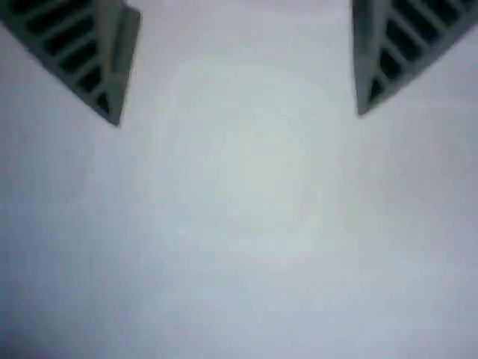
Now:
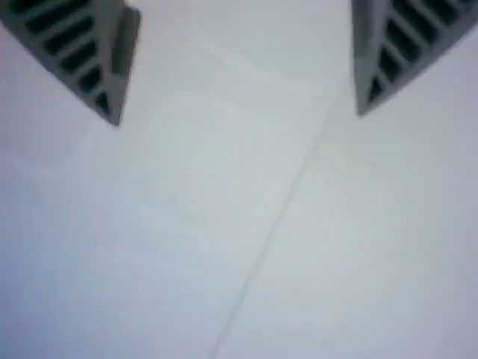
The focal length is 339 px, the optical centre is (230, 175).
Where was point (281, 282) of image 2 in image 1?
[217, 231]
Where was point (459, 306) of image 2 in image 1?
[408, 199]
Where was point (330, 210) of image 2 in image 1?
[252, 135]
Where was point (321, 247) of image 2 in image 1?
[251, 180]
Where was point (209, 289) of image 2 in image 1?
[142, 263]
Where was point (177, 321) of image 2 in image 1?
[119, 305]
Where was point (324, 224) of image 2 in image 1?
[249, 154]
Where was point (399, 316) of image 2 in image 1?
[346, 228]
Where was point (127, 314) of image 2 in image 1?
[64, 314]
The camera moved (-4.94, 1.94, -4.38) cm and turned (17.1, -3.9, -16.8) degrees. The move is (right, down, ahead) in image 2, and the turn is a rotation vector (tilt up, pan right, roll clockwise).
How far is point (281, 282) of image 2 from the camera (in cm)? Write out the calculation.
Match in image 1: (217, 231)
Lens distortion: small
Without the rotation = (217, 231) rotated by (-17.1, 3.9, 16.8) degrees = (207, 339)
Disparity in x = 207 - 281 = -74 px
Pixels from centre = 207 - 230 = -23 px
Depth = (focal length * move right - pixels from centre * move ahead) / disparity = (339 * (-4.94) - (-23) * (-4.38)) / (-74) = (-1674.66 - 100.74) / (-74) = -1775.4 / (-74) = 24.0 cm
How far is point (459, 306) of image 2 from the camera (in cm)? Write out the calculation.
Match in image 1: (408, 199)
Lens distortion: small
Without the rotation = (408, 199) rotated by (-17.1, 3.9, 16.8) degrees = (425, 372)
Disparity in y = 372 - 306 = 66 px
Pixels from centre = 372 - 175 = 197 px
Depth = (focal length * move down - pixels from centre * move ahead) / disparity = (339 * 1.94 - 197 * (-4.38)) / 66 = (657.66 - (-862.86)) / 66 = 1520.52 / 66 = 23.0 cm
